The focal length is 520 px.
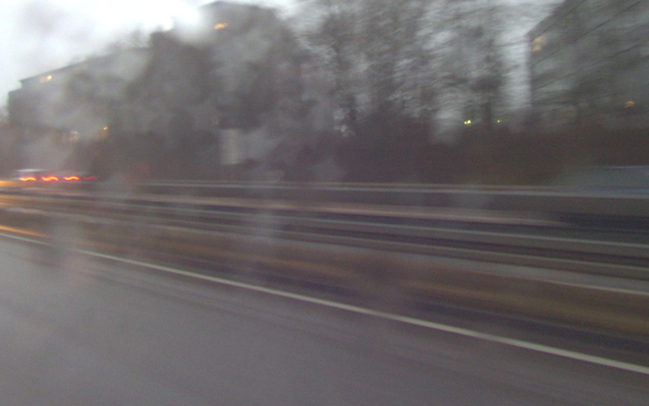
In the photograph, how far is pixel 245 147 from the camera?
29.6 m

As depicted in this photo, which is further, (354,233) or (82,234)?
(82,234)

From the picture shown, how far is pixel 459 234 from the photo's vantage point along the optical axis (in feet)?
19.7

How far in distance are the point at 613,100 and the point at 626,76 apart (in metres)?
1.13

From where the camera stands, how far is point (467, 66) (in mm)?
26555

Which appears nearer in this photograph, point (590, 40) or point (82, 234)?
point (82, 234)

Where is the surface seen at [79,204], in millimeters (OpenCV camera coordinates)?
(-5480, 27, 11317)

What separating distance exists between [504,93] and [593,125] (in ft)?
25.3

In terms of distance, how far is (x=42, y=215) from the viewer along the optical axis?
1357cm

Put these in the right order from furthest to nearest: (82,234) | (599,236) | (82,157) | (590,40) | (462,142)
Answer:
(82,157) → (462,142) → (590,40) → (82,234) → (599,236)

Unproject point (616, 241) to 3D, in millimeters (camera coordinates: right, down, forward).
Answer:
(2779, 344, 5209)

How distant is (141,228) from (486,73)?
2241cm

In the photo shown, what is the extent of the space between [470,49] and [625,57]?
705 cm

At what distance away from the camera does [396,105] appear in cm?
3329

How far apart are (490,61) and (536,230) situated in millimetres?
21583

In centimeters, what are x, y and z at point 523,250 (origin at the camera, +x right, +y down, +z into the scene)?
(205, 46, 557)

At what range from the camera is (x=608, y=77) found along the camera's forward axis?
2275cm

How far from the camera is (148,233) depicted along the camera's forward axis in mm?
11282

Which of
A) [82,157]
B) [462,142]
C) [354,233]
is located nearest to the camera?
[354,233]

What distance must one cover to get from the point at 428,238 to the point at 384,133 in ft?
78.2

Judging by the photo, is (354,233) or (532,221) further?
(354,233)

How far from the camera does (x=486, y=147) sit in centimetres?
2376

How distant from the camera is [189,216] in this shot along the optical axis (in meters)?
8.86
